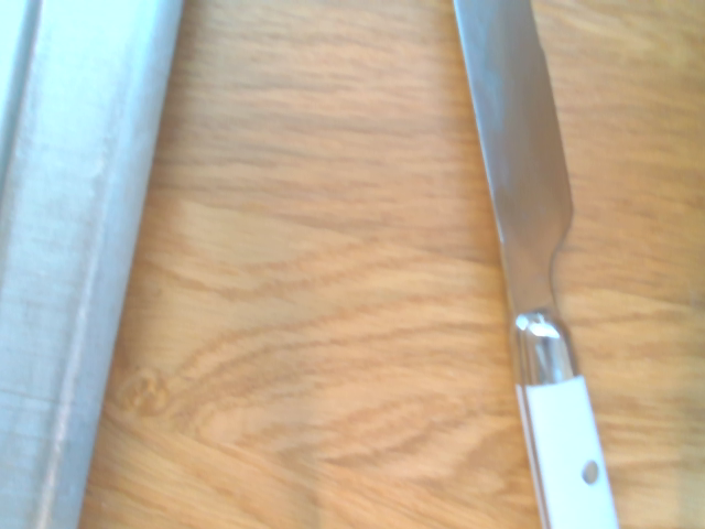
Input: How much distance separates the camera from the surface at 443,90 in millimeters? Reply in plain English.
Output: Roughly 138 mm from the viewpoint.
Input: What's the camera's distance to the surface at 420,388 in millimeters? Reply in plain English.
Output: Roughly 141 mm from the viewpoint.
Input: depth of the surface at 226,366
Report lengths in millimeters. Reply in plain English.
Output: The surface at 226,366 sits about 140 mm away.
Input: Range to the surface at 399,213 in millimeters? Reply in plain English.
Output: 139 mm, roughly.
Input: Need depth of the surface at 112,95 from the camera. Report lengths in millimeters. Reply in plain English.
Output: 126 mm.
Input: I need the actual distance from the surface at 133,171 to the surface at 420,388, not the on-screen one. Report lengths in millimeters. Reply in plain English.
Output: I get 72 mm.
